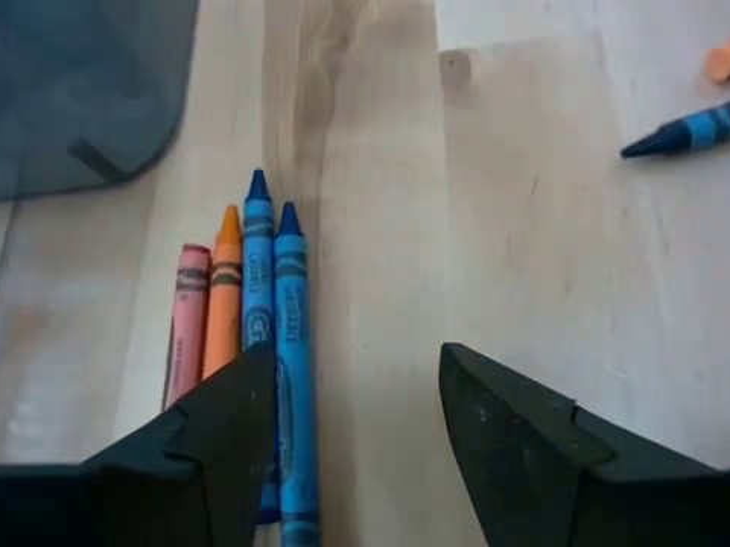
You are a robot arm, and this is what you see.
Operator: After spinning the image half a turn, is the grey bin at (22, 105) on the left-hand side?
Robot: no
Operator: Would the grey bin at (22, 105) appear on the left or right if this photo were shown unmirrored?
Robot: left
